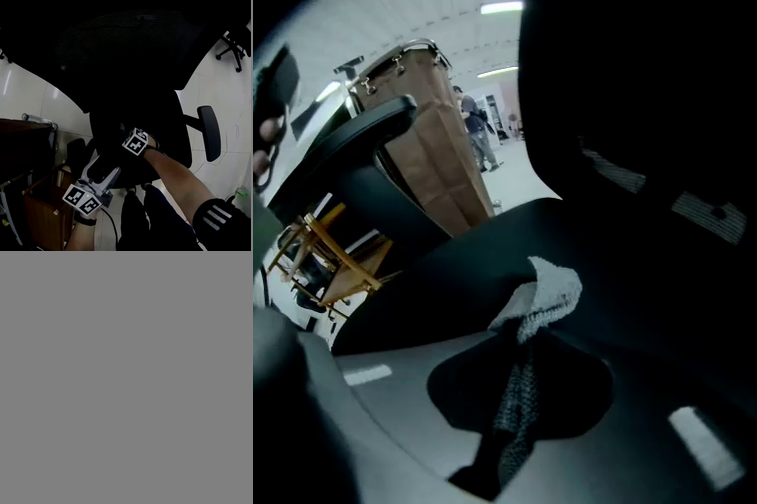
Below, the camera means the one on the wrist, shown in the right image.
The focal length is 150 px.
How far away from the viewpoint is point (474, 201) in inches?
26.72

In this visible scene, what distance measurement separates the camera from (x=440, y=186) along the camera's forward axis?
605 millimetres

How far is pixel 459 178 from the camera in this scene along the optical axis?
23.25 inches

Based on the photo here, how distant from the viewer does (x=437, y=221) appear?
0.695 meters

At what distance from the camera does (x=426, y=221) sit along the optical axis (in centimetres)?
20.8

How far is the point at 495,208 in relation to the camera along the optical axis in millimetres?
1094

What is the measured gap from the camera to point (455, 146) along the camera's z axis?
1.653 feet

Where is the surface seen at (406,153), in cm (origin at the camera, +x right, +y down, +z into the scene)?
(-38.8, -36.8, 47.0)

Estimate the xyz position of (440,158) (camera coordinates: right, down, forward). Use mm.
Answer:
(-262, -366, 521)

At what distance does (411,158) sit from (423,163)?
0.052 m

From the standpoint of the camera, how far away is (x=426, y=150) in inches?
19.10

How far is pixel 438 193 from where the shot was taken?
62.1cm

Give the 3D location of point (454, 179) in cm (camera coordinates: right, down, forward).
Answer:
(-22.1, -30.5, 59.4)
